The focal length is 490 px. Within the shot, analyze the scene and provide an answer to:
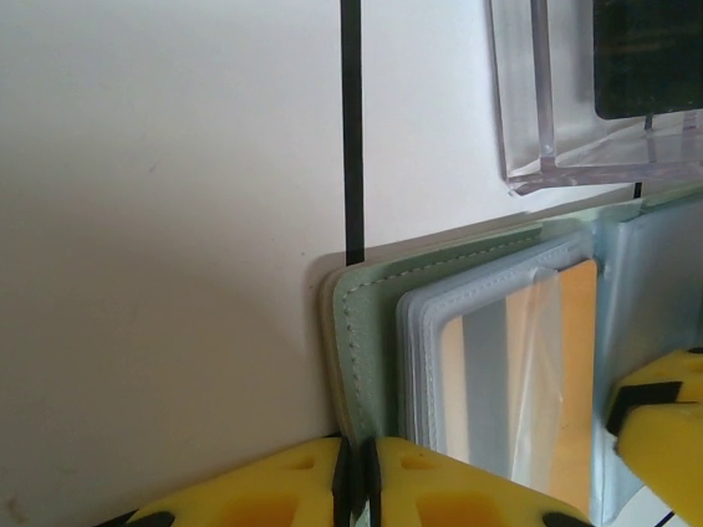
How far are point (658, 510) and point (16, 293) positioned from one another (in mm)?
237

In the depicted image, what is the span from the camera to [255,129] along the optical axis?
2.85 inches

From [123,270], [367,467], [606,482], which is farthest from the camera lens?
[606,482]

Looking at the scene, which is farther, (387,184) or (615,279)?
(615,279)

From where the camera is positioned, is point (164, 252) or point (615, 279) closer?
point (164, 252)

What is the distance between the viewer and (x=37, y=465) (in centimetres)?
6.2

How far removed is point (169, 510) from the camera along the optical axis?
2.51 inches

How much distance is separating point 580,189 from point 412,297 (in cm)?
6.4

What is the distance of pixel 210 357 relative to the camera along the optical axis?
74 millimetres

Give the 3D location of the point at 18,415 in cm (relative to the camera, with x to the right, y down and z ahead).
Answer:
(-4.2, 1.9, 6.0)

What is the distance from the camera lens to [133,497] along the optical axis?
0.231 ft

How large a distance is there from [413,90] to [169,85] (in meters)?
0.043

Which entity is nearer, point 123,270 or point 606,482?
point 123,270

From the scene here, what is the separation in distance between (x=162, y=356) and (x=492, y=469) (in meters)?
0.073

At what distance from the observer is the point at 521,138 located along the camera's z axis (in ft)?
0.352

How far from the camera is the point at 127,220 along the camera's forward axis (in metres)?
0.064

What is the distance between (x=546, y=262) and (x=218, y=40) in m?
0.077

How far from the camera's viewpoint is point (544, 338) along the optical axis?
0.107 metres

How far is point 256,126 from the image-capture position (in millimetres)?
72

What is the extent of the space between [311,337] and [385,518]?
32mm

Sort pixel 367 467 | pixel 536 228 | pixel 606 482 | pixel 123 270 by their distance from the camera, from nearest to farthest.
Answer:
pixel 123 270 → pixel 367 467 → pixel 536 228 → pixel 606 482

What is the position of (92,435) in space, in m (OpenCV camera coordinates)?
(-0.035, 0.023, 0.066)

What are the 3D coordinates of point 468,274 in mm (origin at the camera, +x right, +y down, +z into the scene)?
(23, 2, 95)
